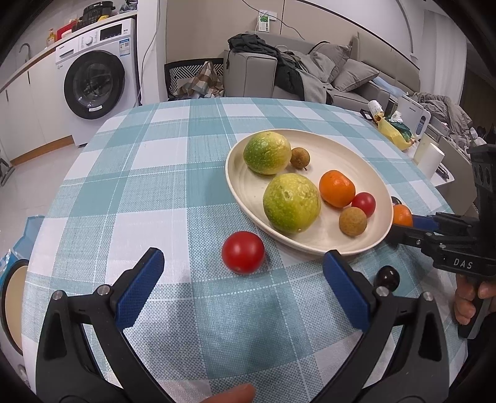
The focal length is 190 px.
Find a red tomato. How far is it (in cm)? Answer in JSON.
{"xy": [242, 252], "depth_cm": 13.2}
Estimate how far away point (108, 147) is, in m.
0.280
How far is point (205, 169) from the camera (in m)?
0.244
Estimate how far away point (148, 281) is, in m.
0.083
